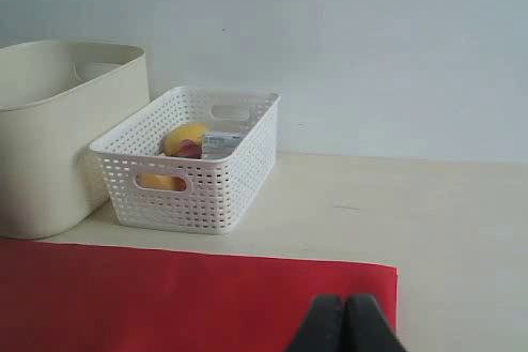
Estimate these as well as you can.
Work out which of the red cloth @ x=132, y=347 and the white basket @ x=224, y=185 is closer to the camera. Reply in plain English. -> Of the white basket @ x=224, y=185 and the red cloth @ x=132, y=347, the one nearer the lens is the red cloth.
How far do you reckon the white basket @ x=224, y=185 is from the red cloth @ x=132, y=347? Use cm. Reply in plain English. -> The actual distance between the white basket @ x=224, y=185 and the red cloth @ x=132, y=347 is close to 17.6 centimeters.
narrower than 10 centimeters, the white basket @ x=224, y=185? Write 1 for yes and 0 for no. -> 0
